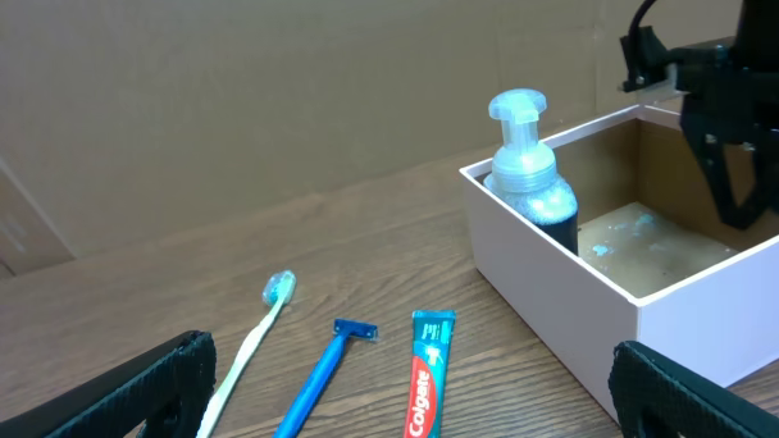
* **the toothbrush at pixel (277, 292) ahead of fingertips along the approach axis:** 26.0 centimeters
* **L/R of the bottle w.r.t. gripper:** right
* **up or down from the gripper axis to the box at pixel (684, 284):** down
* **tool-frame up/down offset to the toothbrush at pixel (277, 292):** down by 18.2 centimeters
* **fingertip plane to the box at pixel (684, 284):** 8.1 centimeters
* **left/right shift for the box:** right by 12.3 centimeters
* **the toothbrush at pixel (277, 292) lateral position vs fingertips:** left by 13.2 centimeters
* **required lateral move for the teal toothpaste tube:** right
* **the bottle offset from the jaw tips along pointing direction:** 17.8 centimeters
